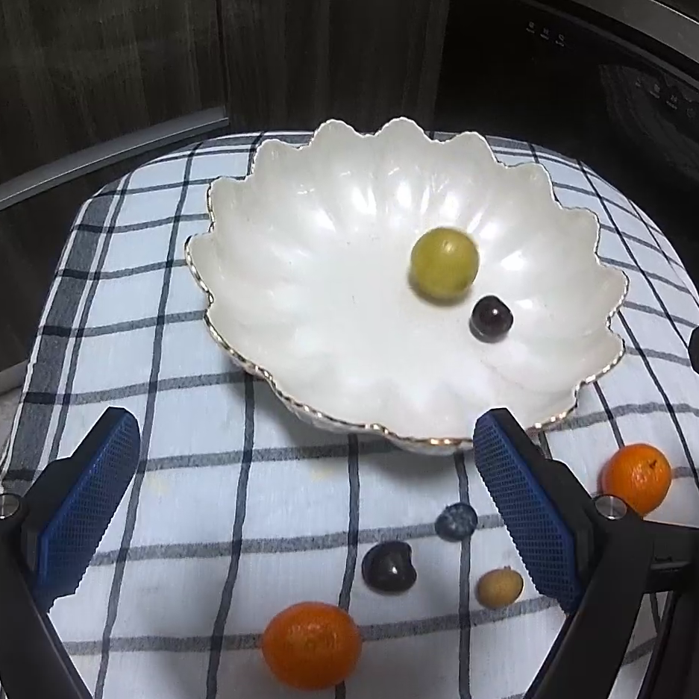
[request] Suppose a lens blur is added that grows stronger with distance from the camera. Which of the yellow-green round fruit at column 442, row 274 or the dark cherry at column 388, row 570 would be more blurred?
[reply] The yellow-green round fruit
[request] Would a photo of the yellow-green round fruit at column 442, row 274 taken from the same distance as one of the dark cherry at column 388, row 570 show it smaller?
[reply] No
[request] If objects were handed over in order from the top of the image to the bottom, which of the dark cherry at column 388, row 570 or the yellow-green round fruit at column 442, row 274 would be handed over last?
[reply] The dark cherry
[request] Is it a mistake to try to cover the yellow-green round fruit at column 442, row 274 with a cloth cut exactly to the outline of the dark cherry at column 388, row 570?
[reply] Yes
[request] Which direction should the yellow-green round fruit at column 442, row 274 be pushed, toward the camera or away from the camera, so it ends up the same distance from the lens as the dark cherry at column 388, row 570?
[reply] Toward the camera
